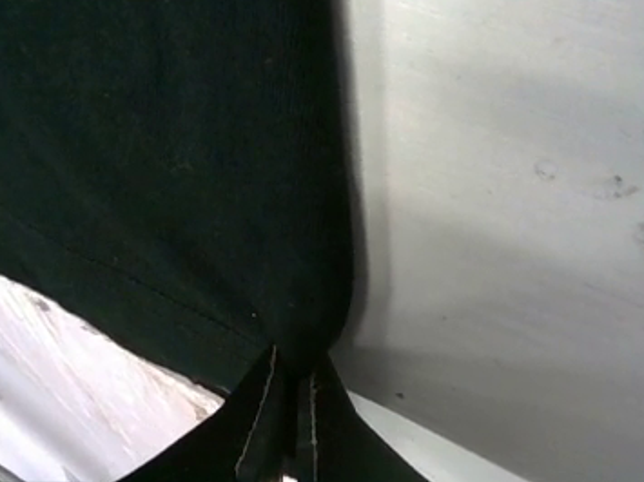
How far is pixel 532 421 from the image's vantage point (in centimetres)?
11.6

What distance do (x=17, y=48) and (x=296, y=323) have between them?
7.5 cm

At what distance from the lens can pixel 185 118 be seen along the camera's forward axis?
4.63 inches

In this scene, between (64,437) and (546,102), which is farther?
(64,437)

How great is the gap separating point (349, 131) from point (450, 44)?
0.074ft

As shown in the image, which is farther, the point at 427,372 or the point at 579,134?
the point at 427,372

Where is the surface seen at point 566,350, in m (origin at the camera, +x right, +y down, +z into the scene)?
(0.035, 0.016, 0.101)

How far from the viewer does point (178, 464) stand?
3.30 inches

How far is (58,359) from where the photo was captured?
0.890 ft

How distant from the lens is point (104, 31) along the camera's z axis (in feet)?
0.39

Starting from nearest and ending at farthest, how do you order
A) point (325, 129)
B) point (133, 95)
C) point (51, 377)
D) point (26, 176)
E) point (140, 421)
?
point (325, 129) < point (133, 95) < point (26, 176) < point (140, 421) < point (51, 377)

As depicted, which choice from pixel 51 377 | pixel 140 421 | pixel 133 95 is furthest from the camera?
pixel 51 377

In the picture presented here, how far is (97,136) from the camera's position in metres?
0.14

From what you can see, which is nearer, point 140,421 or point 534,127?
point 534,127

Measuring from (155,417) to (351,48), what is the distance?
0.18 metres

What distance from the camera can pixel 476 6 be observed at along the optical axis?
0.08 m

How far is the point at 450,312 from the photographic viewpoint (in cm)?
11.2

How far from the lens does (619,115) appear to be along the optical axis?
0.07 m

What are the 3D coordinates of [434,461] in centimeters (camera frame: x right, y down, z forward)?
(2.3, 4.6, 14.4)

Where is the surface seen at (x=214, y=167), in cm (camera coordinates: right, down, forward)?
(-1.8, -1.2, 12.0)

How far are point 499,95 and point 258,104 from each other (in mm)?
37

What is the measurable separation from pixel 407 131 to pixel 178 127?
44 mm

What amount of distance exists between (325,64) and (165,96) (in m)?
0.04
